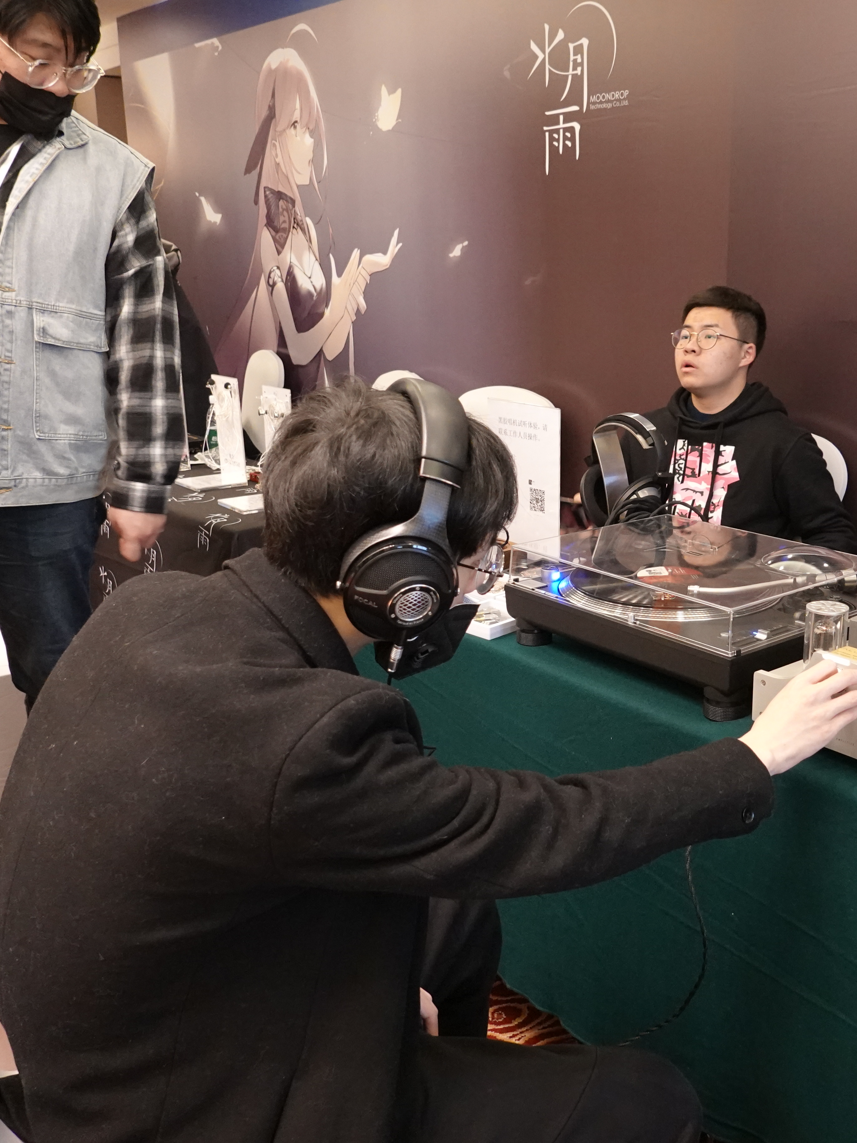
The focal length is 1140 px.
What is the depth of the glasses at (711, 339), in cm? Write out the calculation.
Opposite edges: (670, 337), (749, 341)
Actual size parallel to the image plane ≈ 18.4 cm
Size in pixels = √((749 − 670)² + (341 − 337)²) = 79 px
Depth = focal length × actual size ÷ size in pixels = 1140 × 18.4 ÷ 79 = 265.5 cm
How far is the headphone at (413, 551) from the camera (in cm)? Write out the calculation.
Opposite edges: (459, 401), (385, 660)
Actual size parallel to the image plane ≈ 24.6 cm
Size in pixels = √((459 − 385)² + (660 − 401)²) = 269 px
Depth = focal length × actual size ÷ size in pixels = 1140 × 24.6 ÷ 269 = 104.3 cm
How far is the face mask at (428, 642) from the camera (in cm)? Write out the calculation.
Opposite edges: (375, 659), (477, 611)
Actual size parallel to the image plane ≈ 10.8 cm
Size in pixels = √((477 − 375)² + (659 − 611)²) = 113 px
Depth = focal length × actual size ÷ size in pixels = 1140 × 10.8 ÷ 113 = 109.0 cm
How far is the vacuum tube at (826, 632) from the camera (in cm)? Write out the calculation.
Opposite edges: (809, 601), (809, 664)
Actual size parallel to the image plane ≈ 7.8 cm
Size in pixels = 664 − 601 = 63 px
Depth = focal length × actual size ÷ size in pixels = 1140 × 7.8 ÷ 63 = 141.1 cm
